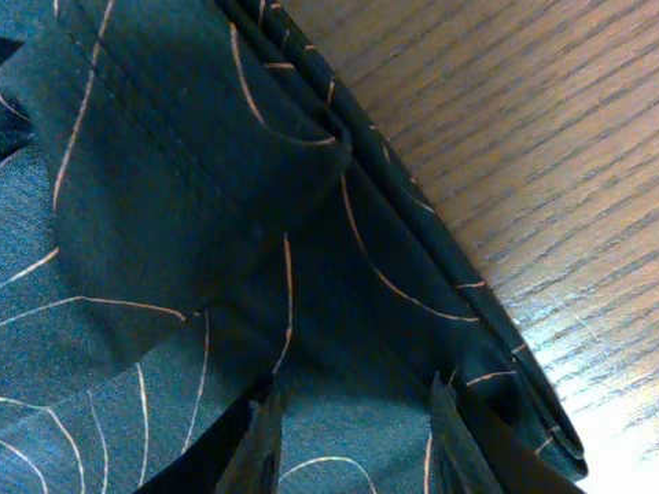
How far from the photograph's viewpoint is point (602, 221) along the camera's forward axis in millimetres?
84

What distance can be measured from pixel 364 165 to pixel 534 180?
0.033 meters

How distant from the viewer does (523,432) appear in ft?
0.310

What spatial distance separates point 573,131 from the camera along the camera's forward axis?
8.0 centimetres

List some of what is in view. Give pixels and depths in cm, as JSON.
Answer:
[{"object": "jersey", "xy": [165, 179], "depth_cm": 9.0}]

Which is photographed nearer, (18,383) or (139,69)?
(139,69)

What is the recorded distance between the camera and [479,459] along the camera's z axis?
0.198ft

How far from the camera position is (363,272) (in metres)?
0.090

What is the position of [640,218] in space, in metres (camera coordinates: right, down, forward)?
(0.061, -0.005, 0.083)

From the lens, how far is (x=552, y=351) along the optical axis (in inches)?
3.61

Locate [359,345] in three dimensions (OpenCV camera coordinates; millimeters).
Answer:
(6, 21, 94)

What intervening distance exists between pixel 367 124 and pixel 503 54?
0.090 ft

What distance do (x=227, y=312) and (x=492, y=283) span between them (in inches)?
2.19

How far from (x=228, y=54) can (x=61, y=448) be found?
10.2 cm

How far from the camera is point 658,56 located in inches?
2.98

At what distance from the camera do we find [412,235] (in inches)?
3.41
